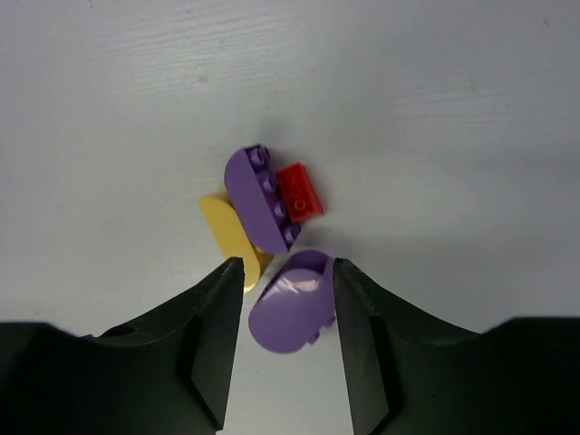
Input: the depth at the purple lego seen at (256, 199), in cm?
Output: 19.6 centimetres
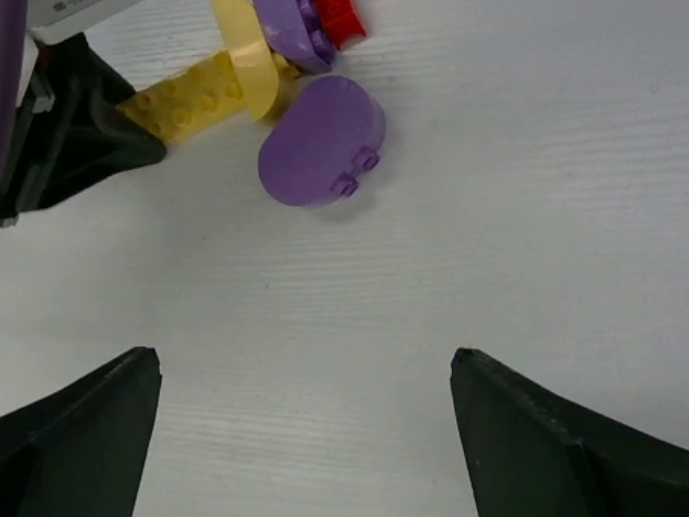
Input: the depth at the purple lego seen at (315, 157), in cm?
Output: 27.0 centimetres
